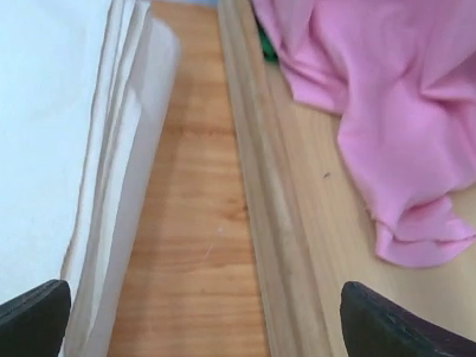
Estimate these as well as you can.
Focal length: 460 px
Q: How far forward is the cloth at (387, 39), measured from the fingertips along where the gripper points?
A: Roughly 12.8 in.
Q: State whether the cloth at (387, 39) appears left or right of the gripper.
A: Right.
